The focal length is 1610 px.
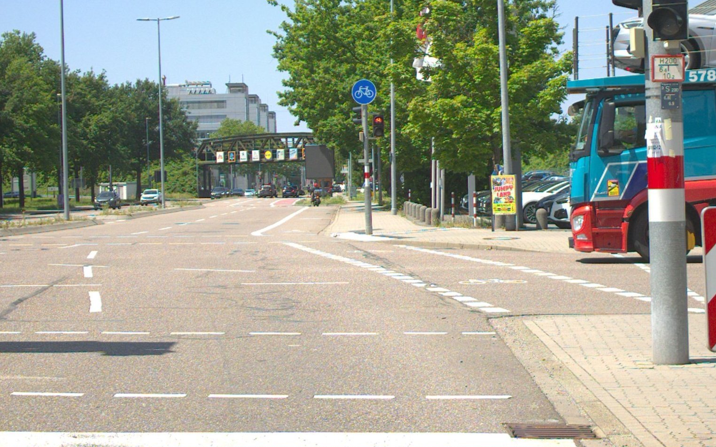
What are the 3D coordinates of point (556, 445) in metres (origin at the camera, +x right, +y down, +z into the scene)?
(1.12, 1.24, 9.08)

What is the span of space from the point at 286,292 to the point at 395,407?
31.6 feet

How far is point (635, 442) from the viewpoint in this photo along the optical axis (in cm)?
899

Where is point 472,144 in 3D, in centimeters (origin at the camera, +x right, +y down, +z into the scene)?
(282, -193, 3946)

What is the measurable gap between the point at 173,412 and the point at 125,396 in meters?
0.84

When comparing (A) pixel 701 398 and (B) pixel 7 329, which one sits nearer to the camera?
(A) pixel 701 398

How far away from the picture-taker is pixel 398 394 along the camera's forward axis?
36.1ft

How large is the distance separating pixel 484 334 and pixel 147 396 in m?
4.68

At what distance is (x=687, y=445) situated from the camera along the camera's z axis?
883 cm

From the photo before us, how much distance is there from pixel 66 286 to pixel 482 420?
12280 millimetres

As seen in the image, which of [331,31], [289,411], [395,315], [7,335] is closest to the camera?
[289,411]

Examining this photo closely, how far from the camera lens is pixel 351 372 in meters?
12.1

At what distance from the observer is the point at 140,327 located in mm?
15533

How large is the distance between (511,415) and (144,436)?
2297 millimetres

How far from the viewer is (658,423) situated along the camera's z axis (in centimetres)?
962

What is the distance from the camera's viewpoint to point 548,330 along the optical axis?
49.3 ft

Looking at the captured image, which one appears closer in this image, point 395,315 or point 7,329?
point 7,329

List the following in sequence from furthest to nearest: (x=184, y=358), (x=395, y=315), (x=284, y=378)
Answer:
(x=395, y=315), (x=184, y=358), (x=284, y=378)

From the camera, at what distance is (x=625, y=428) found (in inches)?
378

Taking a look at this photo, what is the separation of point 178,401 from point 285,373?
1.57m

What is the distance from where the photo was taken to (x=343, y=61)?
235 ft

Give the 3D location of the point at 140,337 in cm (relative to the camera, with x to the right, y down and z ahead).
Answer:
(-197, 102, 1464)

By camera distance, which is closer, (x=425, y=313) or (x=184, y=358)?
(x=184, y=358)
